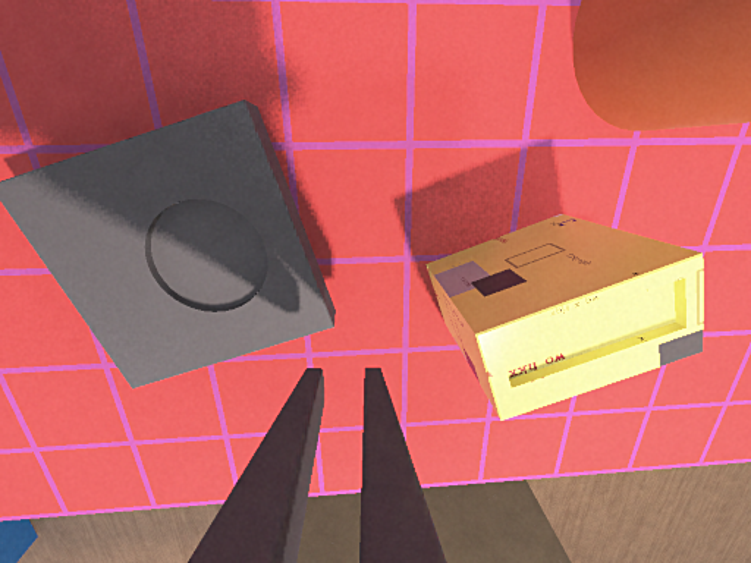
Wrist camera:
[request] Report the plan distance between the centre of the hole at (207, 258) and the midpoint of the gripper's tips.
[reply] Approximately 2.4in.
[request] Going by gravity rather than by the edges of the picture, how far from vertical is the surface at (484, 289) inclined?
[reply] Approximately 0 degrees.
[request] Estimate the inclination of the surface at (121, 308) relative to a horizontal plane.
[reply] Approximately 0 degrees.
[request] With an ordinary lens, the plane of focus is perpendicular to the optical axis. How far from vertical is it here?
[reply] Approximately 69 degrees.
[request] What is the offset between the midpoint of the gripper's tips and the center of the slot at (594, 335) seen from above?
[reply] Approximately 3.0in.
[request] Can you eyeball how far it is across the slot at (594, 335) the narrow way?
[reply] Approximately 0.7in.
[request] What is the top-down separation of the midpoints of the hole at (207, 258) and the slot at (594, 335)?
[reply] Approximately 4.9in.
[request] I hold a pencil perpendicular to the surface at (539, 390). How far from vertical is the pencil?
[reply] Approximately 0 degrees.
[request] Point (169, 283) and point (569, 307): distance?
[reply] Approximately 5.6in.
